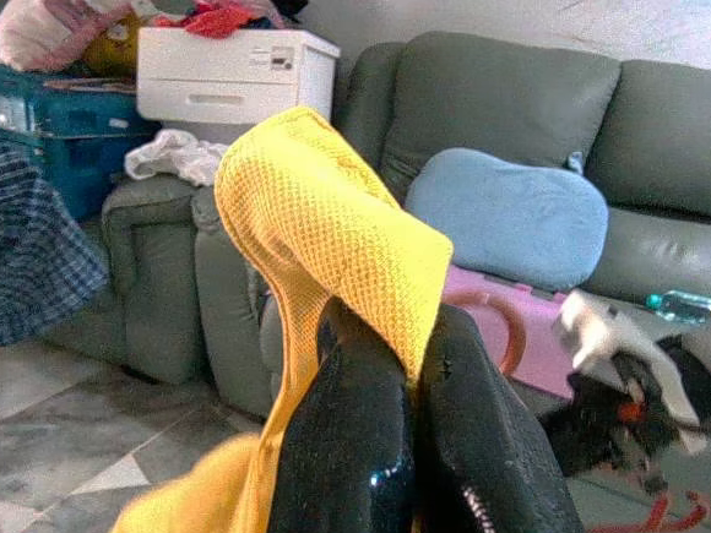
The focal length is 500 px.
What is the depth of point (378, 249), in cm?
7.1
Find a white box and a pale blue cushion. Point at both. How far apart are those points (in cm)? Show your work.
White box: at (240, 79), depth ~ 102.7 cm
Pale blue cushion: at (521, 223), depth ~ 110.3 cm
Gap across the image ~ 67.7 cm
Depth gap = 110.3 - 102.7 = 7.6 cm
Distance = sqrt(gap across the image**2 + depth gap**2) = sqrt(67.7**2 + 7.6**2) = 68.1 cm
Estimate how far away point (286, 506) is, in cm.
5.6
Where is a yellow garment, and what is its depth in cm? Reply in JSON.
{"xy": [309, 213], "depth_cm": 7.6}
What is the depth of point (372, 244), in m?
0.071
